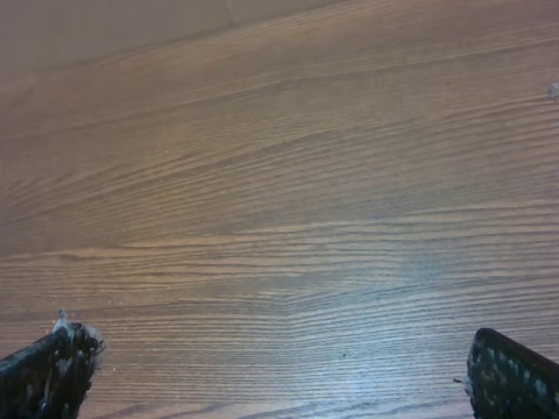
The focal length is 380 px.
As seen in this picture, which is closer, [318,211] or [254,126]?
[318,211]

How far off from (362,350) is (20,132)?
61.0 cm

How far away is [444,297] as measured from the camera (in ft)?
1.038

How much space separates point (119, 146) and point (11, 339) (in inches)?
10.35

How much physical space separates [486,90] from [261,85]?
0.276 meters

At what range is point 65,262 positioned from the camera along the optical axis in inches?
17.35

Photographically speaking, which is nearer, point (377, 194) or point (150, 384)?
point (150, 384)

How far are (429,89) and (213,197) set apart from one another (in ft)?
0.921

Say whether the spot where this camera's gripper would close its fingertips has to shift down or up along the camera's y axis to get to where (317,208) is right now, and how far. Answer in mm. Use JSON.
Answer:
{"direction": "up", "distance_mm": 35}

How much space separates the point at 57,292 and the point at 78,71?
0.417 meters

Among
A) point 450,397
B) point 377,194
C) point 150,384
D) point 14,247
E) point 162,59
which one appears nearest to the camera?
point 450,397

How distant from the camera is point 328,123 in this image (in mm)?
446

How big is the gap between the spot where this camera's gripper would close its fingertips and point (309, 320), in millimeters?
251

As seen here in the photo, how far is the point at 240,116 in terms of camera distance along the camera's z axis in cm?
49.2

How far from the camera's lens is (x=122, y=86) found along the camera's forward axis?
1.947ft

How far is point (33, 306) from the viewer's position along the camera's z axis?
419 millimetres

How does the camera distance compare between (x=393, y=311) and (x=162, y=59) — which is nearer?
(x=393, y=311)

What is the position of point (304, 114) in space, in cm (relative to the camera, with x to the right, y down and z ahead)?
(3.1, -11.7, 46.4)

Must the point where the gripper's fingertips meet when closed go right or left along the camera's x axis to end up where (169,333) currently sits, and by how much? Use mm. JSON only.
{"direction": "left", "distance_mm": 107}

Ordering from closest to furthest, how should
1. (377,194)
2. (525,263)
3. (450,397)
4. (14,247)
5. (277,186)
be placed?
(450,397) → (525,263) → (377,194) → (277,186) → (14,247)

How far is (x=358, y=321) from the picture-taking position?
0.325 m

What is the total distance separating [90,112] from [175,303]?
1.202 ft

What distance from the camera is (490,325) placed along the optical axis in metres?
0.297

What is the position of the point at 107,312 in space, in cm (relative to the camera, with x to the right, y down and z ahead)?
(-17.7, 10.6, 39.2)

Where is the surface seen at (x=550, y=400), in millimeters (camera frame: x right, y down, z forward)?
(49, 35, 67)

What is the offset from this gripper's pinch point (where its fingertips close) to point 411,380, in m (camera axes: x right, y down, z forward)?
(0.102, 0.099, 0.197)

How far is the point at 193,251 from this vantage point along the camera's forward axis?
0.403 meters
